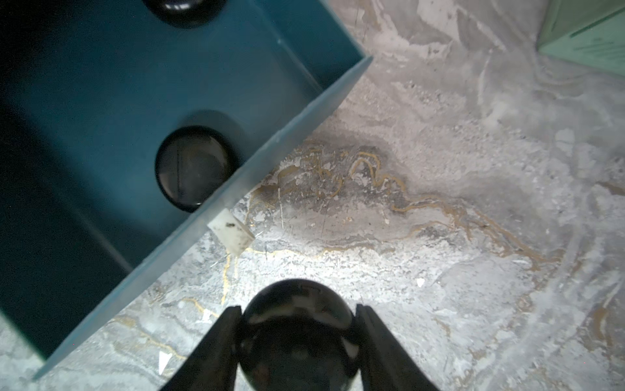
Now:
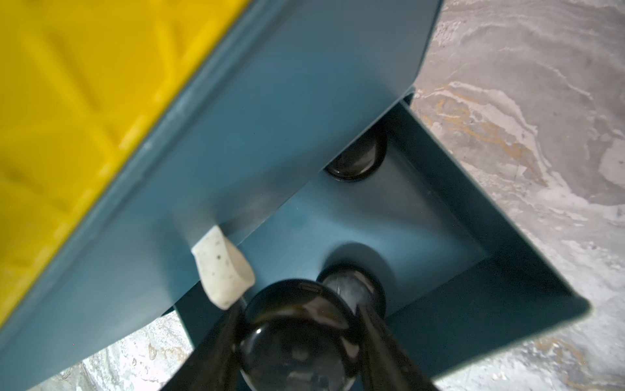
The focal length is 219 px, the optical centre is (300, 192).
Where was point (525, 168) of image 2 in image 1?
[364, 12]
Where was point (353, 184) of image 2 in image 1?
[192, 32]
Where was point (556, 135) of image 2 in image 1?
out of view
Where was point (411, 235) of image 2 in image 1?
[265, 95]
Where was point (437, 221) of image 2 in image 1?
[289, 74]
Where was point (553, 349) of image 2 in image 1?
[384, 183]
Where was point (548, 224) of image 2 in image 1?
[381, 68]
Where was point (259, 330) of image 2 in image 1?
moved
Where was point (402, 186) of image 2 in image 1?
[251, 36]
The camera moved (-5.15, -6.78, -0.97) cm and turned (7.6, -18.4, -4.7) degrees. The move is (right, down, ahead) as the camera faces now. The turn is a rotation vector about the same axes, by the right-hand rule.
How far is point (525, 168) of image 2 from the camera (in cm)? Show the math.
In image 1: (364, 12)
Lens distortion: small, but non-square pixels can throw off triangulation
Depth by eye ≈ 13.7 cm
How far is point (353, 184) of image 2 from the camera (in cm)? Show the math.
In image 1: (192, 32)
Lens distortion: small, but non-square pixels can throw off triangulation
Depth by eye ≈ 16.7 cm
